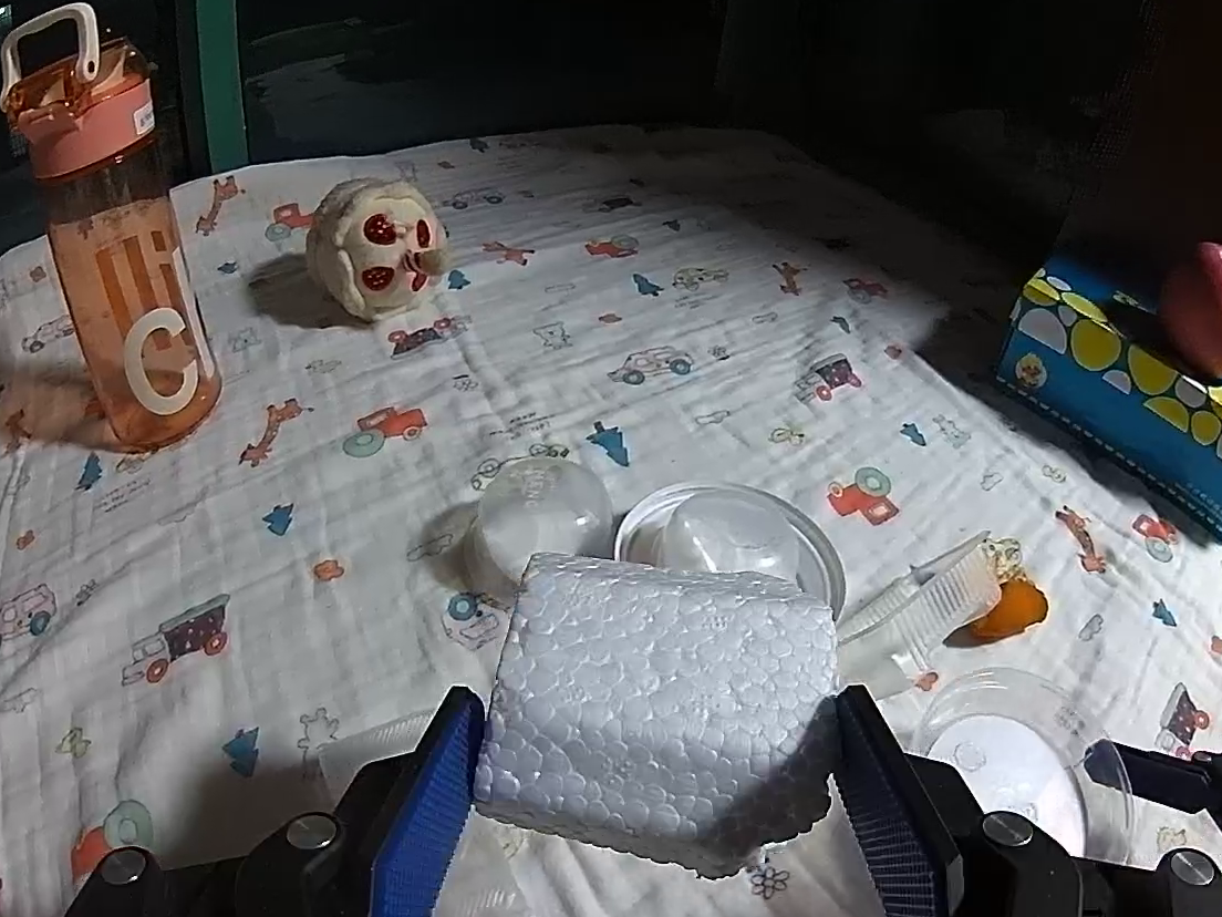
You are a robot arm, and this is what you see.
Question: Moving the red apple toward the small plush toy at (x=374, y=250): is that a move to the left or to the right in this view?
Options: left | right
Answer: left

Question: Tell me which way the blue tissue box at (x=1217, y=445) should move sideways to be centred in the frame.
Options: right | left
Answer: left

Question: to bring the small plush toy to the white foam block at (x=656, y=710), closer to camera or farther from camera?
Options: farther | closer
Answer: closer

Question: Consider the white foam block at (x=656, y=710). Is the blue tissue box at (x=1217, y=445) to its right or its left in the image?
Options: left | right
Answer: right

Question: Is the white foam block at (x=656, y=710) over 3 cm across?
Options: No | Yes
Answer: Yes

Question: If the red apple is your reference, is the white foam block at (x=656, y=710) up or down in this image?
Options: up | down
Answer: down

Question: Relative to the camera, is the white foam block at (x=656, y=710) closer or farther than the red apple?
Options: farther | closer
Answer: closer

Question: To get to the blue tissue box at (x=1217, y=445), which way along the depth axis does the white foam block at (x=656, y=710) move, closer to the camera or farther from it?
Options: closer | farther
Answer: farther

